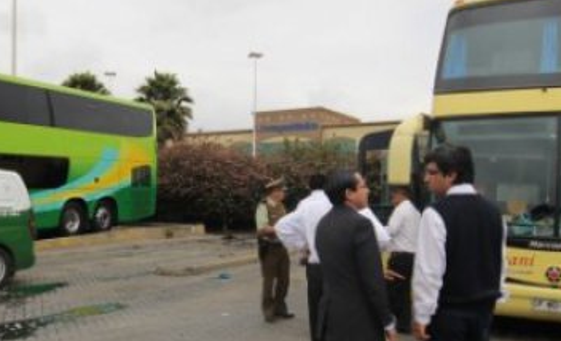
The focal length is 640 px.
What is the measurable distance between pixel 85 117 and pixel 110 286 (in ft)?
25.4

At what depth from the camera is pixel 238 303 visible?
917 cm

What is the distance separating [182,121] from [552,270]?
3381 centimetres

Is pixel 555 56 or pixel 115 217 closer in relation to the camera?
pixel 555 56

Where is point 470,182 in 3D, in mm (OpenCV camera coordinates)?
(1117, 76, 3943)

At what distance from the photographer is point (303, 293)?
10446mm

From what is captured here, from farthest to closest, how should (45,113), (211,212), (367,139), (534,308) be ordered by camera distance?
(211,212) > (45,113) > (367,139) > (534,308)

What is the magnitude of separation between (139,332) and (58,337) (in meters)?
0.91

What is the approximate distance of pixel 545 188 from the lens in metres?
7.34

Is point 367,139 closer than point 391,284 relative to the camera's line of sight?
No

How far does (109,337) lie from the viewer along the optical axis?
682 cm

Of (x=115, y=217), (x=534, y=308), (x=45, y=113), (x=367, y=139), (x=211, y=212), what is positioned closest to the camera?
(x=534, y=308)

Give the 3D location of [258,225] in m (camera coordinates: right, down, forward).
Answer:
(-0.27, 0.68, 7.86)

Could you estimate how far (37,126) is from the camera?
1506cm

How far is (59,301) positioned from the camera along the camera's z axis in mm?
8722

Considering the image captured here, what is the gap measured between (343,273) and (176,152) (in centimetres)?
2035

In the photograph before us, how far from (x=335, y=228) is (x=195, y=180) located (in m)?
19.4

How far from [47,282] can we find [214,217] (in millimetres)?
13478

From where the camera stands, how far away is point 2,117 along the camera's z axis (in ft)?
45.9

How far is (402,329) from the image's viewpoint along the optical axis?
7406 millimetres

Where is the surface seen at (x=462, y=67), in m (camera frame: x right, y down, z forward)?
(2.19, -1.24, 8.13)

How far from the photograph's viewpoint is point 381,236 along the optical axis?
16.0ft

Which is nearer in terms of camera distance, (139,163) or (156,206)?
(139,163)
